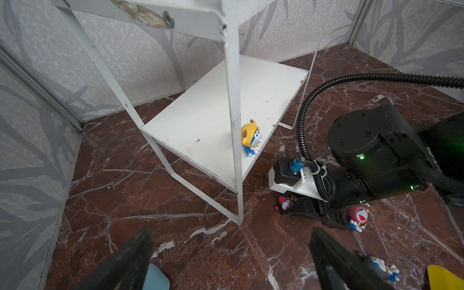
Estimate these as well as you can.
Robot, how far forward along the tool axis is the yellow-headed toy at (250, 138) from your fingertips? 5.0 in
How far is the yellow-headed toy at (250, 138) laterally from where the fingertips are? Right by 1.1 in
